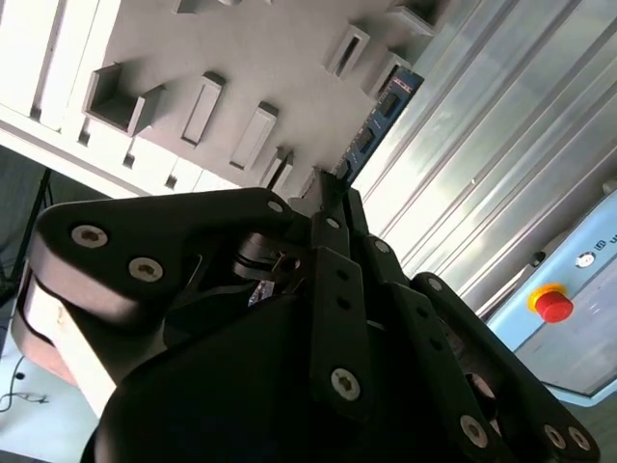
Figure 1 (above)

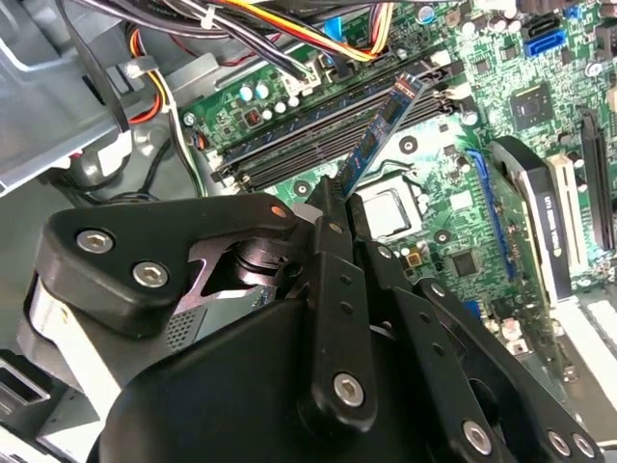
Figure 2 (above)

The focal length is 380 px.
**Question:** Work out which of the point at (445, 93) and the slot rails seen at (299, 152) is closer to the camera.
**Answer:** point at (445, 93)

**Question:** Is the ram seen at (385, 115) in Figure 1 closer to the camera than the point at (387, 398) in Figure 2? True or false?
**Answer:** False

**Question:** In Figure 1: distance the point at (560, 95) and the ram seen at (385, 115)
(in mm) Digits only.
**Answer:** 247

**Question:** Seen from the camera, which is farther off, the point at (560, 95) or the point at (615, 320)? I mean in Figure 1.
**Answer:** point at (615, 320)

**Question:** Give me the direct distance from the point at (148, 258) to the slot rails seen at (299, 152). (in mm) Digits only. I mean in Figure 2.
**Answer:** 177

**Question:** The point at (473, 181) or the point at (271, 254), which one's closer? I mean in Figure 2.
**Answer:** point at (271, 254)

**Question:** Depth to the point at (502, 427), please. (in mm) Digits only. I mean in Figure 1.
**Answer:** 92

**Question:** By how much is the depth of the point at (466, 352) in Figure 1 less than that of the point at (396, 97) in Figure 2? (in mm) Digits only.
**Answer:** 37

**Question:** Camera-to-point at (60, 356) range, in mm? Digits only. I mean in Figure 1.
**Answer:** 83

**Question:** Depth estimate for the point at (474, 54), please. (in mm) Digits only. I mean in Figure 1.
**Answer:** 295

